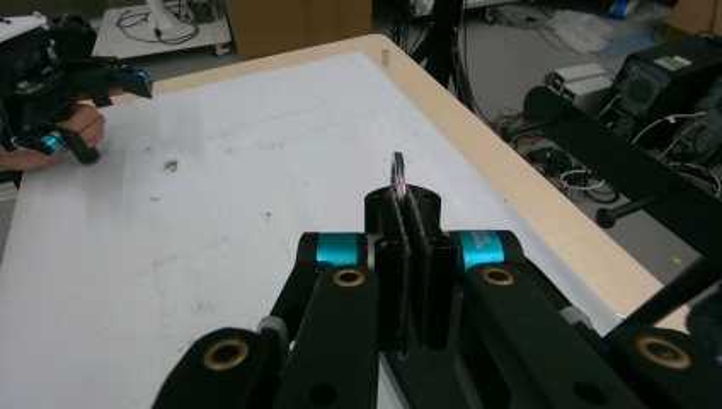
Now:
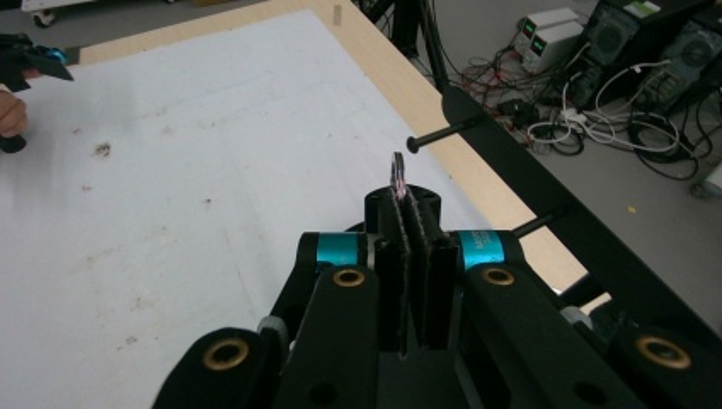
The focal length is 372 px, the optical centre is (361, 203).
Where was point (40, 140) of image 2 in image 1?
[113, 157]
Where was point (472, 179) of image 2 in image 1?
[527, 203]
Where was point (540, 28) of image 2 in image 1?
[569, 81]
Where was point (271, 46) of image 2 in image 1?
[326, 81]
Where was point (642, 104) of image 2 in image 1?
[678, 155]
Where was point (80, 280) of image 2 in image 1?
[145, 282]
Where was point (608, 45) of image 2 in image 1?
[640, 96]
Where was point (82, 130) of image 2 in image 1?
[152, 148]
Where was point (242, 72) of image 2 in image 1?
[300, 102]
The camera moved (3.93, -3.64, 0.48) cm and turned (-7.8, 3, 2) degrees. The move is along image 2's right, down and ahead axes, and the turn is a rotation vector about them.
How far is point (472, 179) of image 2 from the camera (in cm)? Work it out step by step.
Match in image 1: (527, 203)
Lens distortion: small
With the camera's turn undone = (527, 203) rotated by (7.8, -3, -2) degrees = (505, 147)
Disparity in x = 505 - 472 = 33 px
Pixels from centre = 505 - 361 = 144 px
Depth = (focal length * move right - pixels from centre * move ahead) / disparity = (372 * 3.93 - 144 * 0.48) / 33 = (1461.96 - 69.12) / 33 = 1392.84 / 33 = 42.2 cm
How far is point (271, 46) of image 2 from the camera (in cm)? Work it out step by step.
Match in image 1: (326, 81)
Lens distortion: small
With the camera's turn undone = (326, 81) rotated by (7.8, -3, -2) degrees = (298, 23)
Disparity in x = 298 - 271 = 27 px
Pixels from centre = 298 - 361 = -63 px
Depth = (focal length * move right - pixels from centre * move ahead) / disparity = (372 * 3.93 - (-63) * 0.48) / 27 = (1461.96 - (-30.24)) / 27 = 1492.2 / 27 = 55.3 cm
